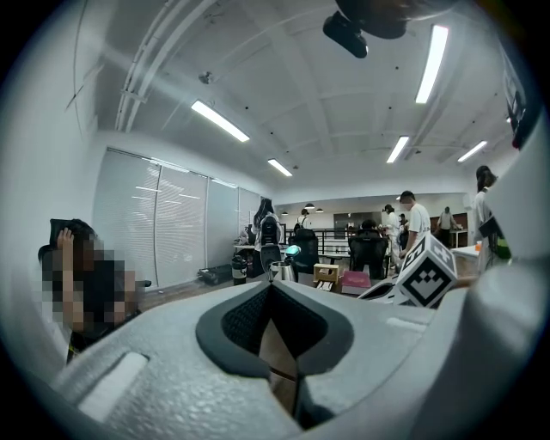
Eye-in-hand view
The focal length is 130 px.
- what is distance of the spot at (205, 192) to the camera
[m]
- Approx. 2.834m.
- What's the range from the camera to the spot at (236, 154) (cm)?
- Approx. 362.6cm.
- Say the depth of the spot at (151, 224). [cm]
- Approx. 182.6cm.
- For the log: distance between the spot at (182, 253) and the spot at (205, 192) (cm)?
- Approx. 146.2cm.
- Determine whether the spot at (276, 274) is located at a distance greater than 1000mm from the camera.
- Nope.
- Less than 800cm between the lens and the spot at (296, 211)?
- Yep.
